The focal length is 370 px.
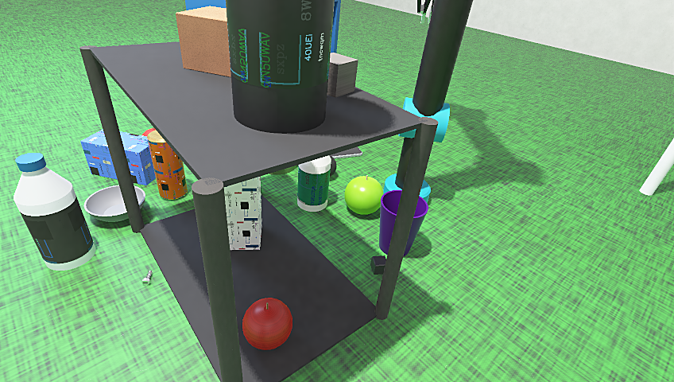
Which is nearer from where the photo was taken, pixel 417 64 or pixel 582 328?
pixel 582 328

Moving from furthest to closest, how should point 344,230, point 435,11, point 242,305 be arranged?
1. point 344,230
2. point 435,11
3. point 242,305

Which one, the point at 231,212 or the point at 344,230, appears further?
the point at 344,230

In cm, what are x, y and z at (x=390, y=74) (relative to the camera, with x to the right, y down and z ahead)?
(23.5, -50.9, 160.3)

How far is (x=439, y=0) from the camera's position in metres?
0.564

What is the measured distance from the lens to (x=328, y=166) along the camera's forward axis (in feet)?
2.302

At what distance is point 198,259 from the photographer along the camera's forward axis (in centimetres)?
60.0

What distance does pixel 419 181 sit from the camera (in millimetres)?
407

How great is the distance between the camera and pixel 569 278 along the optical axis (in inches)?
25.55

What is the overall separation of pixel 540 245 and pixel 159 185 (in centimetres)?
75.3

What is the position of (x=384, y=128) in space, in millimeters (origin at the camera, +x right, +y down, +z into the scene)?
(45, -60, 351)

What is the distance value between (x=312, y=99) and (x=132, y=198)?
17.35 inches

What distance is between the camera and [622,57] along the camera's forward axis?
7.393ft

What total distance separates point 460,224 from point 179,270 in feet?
1.756

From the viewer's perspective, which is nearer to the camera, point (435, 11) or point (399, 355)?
point (399, 355)

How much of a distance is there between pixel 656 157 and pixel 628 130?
21.3cm

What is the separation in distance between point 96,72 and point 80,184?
0.357 m

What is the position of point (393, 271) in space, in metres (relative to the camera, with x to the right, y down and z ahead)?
(0.074, 0.107, 0.486)

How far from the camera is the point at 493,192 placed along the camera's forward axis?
0.865 meters

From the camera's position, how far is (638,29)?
2158 mm

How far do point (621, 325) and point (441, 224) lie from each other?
32.3 centimetres

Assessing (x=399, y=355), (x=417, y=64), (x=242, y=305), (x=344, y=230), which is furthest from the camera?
(x=417, y=64)

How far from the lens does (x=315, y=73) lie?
0.308 meters
